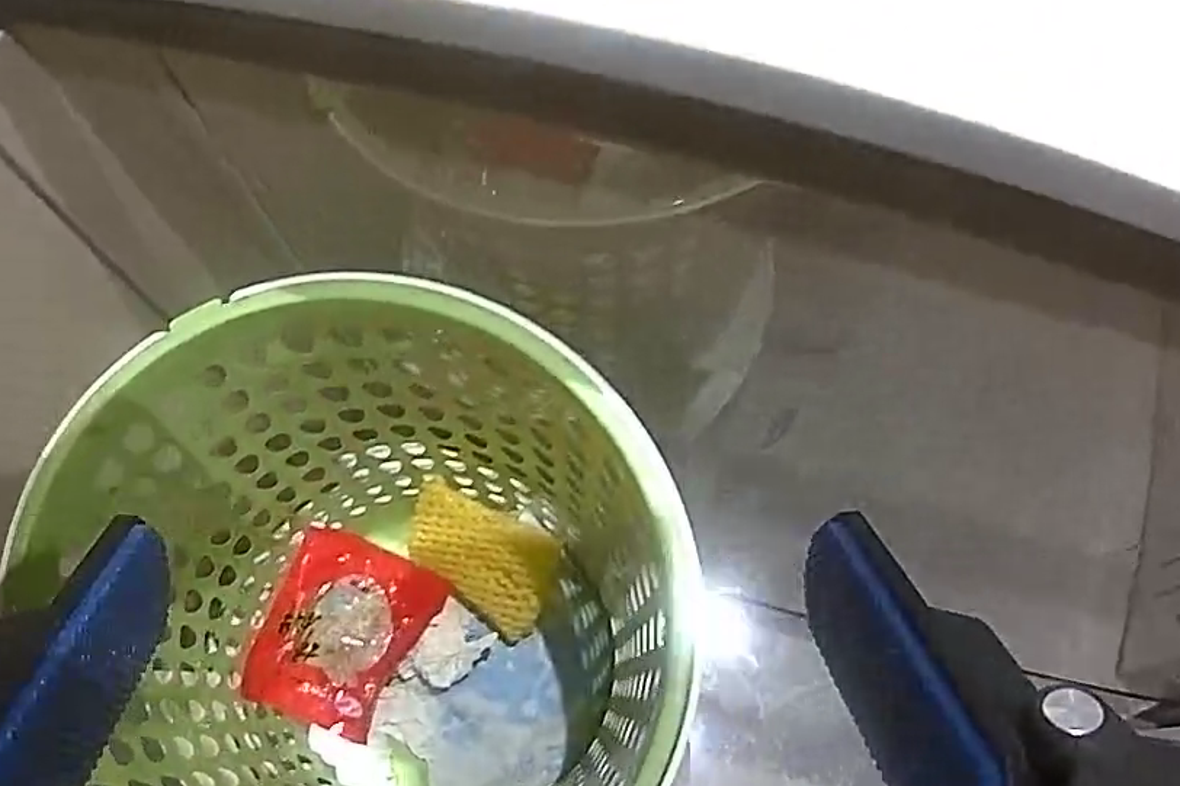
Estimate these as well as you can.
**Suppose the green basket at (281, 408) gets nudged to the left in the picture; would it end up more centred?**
no

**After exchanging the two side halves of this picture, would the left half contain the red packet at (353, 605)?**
no

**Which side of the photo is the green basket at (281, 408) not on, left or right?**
right

